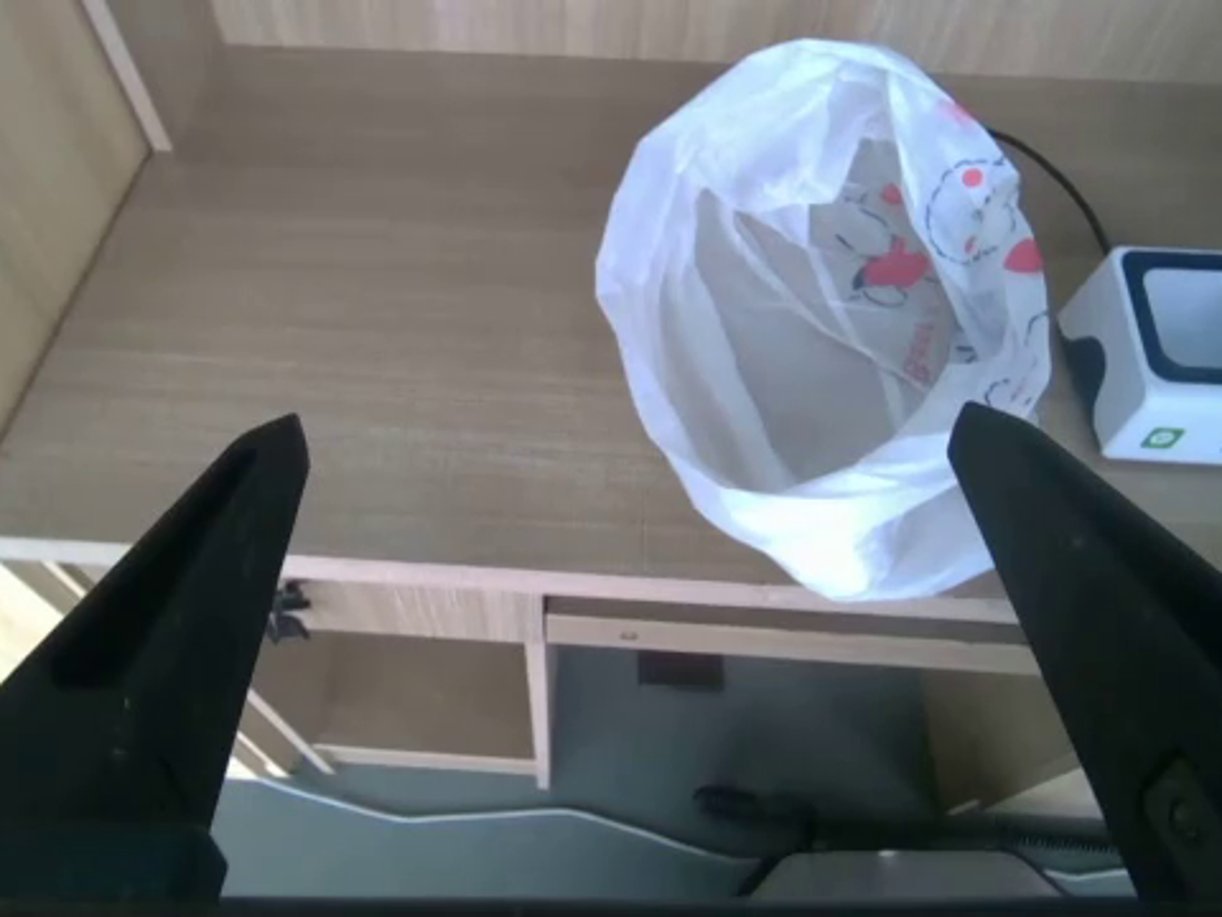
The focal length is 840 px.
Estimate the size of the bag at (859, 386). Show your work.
Real size ≈ 31.6 cm
Edge pixels: (747, 59), (929, 591)
Size in pixels = √((929 − 747)² + (591 − 59)²) = 562 px
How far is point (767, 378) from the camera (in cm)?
50.3
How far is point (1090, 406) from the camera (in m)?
0.494
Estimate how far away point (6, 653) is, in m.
0.659
